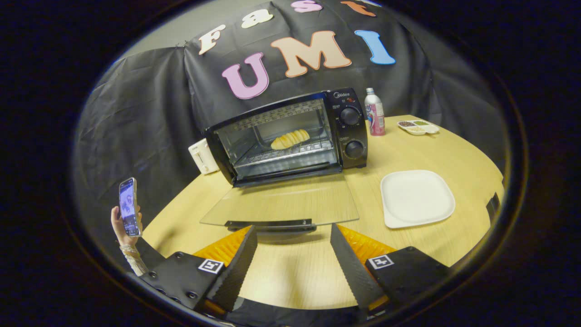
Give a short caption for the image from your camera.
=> Gripper facing an open toaster oven
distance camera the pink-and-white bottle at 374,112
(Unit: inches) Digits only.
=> 16.7
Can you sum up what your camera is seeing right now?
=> My gripper is facing an open black toaster oven with a bread roll inside, on a wooden table with a white plate and a bottle, in front of a black cloth with colorful letters on it.
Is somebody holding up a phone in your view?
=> Yes, on the left.
